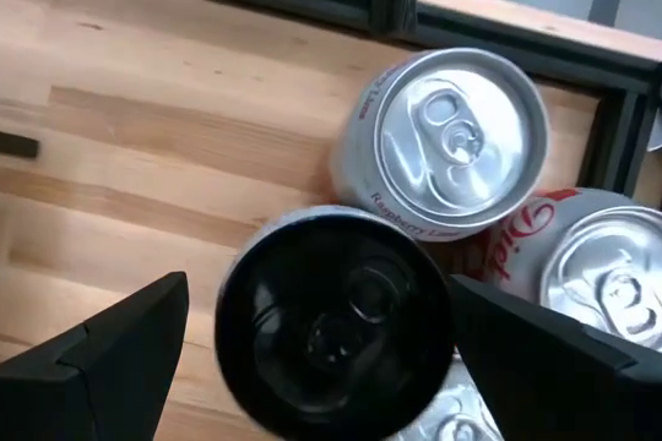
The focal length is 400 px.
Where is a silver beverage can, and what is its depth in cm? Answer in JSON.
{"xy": [440, 153], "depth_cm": 11.3}
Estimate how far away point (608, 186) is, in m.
0.226
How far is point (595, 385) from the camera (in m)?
0.061
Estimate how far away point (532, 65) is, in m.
0.224
